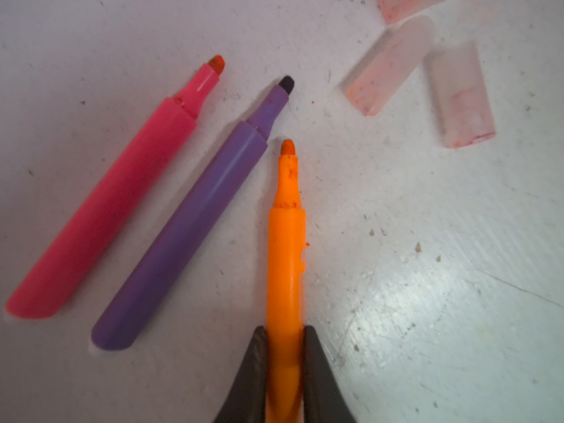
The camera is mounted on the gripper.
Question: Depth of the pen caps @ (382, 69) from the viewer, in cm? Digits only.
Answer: 9.4

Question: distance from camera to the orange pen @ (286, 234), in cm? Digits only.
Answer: 8.6

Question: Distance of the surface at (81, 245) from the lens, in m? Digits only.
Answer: 0.090

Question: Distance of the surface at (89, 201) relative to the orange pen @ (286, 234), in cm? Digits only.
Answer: 7.5

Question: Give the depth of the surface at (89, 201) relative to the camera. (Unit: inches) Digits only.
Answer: 3.5

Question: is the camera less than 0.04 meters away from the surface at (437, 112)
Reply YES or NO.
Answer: NO

